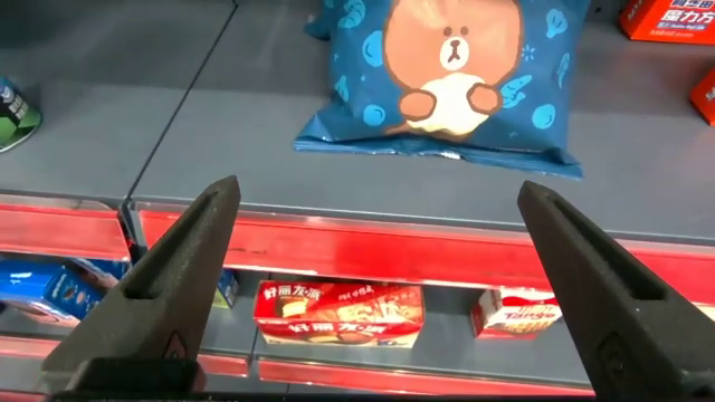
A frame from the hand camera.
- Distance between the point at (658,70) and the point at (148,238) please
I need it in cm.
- 48.3 centimeters
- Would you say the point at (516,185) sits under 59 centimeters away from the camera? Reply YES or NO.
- YES
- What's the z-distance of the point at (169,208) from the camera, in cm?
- 25.3 centimeters
